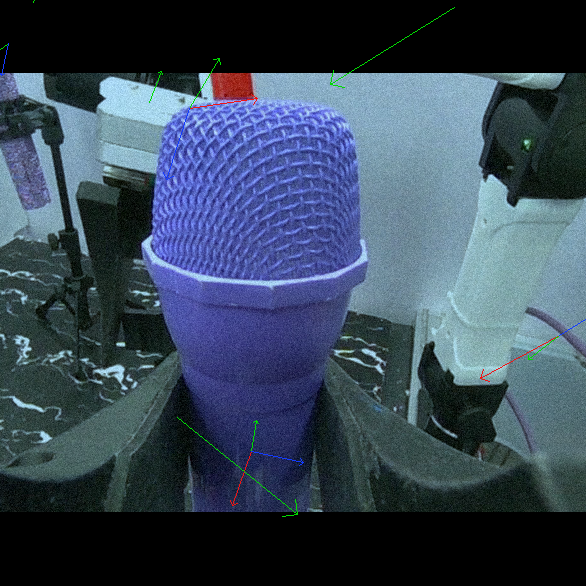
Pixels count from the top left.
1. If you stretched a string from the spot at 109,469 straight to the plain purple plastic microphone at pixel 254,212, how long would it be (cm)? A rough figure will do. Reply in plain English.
Looks like 5 cm.
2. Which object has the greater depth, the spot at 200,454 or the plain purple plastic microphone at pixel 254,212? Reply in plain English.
The spot at 200,454, it's more distant.
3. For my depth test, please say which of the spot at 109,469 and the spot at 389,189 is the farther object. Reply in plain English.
My answer is the spot at 389,189.
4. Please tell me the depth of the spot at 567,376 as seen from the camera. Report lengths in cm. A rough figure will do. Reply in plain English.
75 cm.
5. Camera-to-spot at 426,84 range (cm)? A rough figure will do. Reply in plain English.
Looks like 65 cm.
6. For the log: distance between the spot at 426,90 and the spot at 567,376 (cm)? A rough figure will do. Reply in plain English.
About 45 cm apart.
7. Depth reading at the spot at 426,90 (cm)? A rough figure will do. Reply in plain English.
Looks like 65 cm.
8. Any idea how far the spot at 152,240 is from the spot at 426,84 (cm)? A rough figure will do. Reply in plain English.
About 64 cm.
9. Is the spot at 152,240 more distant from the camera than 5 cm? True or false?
True.
